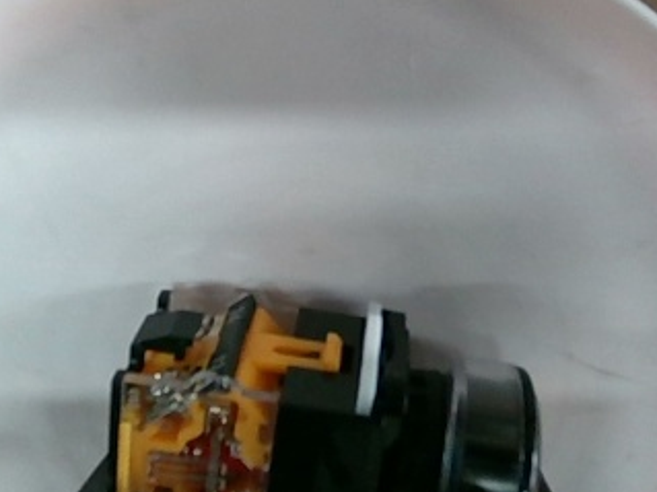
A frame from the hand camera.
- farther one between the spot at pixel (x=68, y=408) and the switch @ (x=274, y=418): spot at pixel (x=68, y=408)
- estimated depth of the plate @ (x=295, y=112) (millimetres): 132
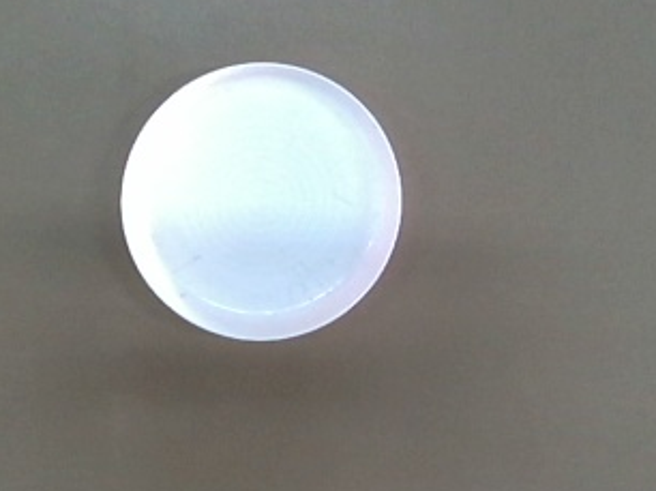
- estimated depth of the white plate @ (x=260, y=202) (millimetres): 562
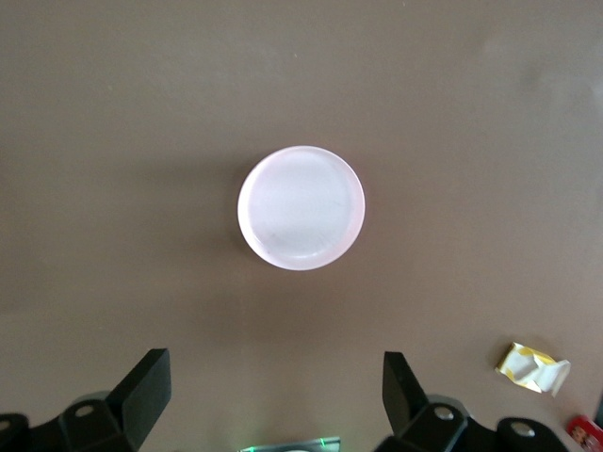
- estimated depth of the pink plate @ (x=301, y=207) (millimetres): 542
